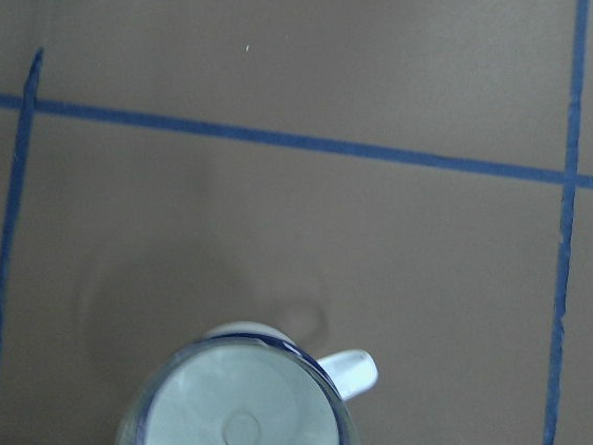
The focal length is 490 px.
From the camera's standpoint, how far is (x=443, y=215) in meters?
0.361

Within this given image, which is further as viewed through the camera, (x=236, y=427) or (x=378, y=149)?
(x=378, y=149)

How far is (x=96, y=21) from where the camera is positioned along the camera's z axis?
0.353m

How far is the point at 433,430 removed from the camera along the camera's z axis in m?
0.349

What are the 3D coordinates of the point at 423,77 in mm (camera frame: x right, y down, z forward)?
(94, -107, 368)

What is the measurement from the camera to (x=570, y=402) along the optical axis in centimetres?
35.8

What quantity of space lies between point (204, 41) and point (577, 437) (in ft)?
1.293

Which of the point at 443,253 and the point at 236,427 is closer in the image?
the point at 236,427

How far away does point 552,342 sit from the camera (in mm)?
360

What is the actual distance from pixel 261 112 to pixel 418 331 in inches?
7.62

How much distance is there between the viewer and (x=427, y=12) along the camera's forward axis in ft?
1.220

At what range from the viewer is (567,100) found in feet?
1.230

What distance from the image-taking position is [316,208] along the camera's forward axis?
0.354 m

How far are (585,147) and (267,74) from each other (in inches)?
9.54

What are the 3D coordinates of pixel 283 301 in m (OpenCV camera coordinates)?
(-0.009, 0.056, 0.347)

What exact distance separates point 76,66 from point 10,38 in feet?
0.169

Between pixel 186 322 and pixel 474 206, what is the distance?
22.3cm

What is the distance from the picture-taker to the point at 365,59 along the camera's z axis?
1.200 feet

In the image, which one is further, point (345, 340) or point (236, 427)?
point (345, 340)

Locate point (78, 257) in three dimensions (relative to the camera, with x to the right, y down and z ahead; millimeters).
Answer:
(-152, 24, 339)

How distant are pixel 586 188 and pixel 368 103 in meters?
0.175

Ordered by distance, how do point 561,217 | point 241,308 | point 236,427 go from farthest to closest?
point 561,217 > point 241,308 > point 236,427

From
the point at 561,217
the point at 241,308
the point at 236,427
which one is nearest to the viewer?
the point at 236,427
